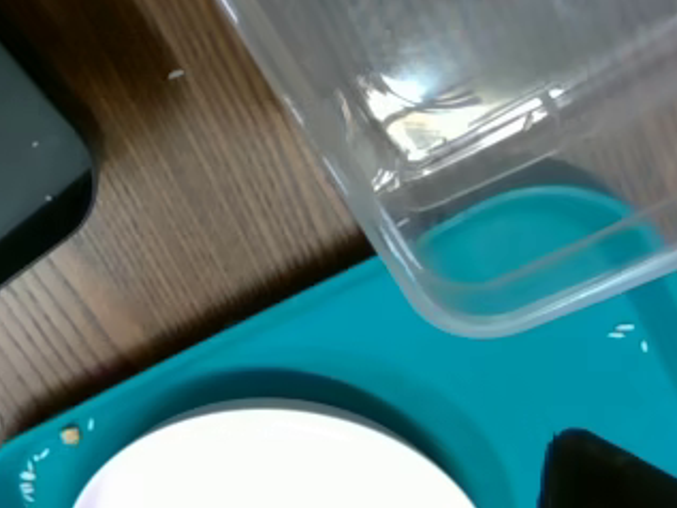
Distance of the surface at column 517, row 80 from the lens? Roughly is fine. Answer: 25cm
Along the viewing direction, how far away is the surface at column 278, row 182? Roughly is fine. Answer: 26cm
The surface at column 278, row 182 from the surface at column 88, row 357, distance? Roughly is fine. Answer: 11cm
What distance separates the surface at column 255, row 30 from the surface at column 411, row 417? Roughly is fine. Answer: 20cm
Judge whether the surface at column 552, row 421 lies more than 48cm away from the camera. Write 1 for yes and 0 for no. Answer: 0
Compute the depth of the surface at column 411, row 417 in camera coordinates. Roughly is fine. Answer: 30cm
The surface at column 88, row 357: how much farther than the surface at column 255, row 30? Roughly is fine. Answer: 15cm
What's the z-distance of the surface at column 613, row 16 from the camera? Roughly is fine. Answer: 24cm
